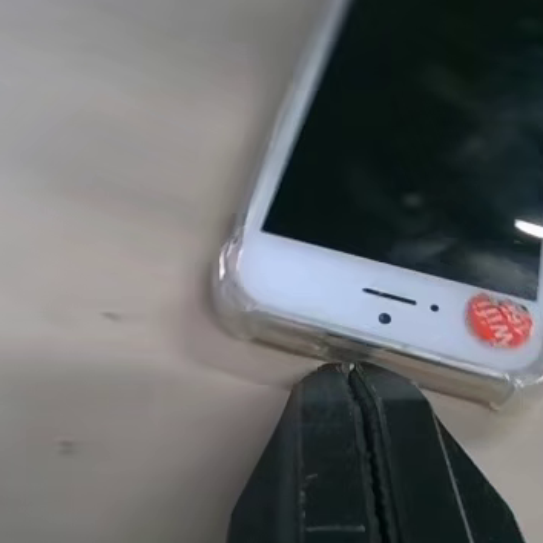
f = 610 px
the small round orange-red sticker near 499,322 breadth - 11 millimetres.
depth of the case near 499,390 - 98 millimetres.
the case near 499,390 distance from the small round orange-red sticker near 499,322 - 12 millimetres.
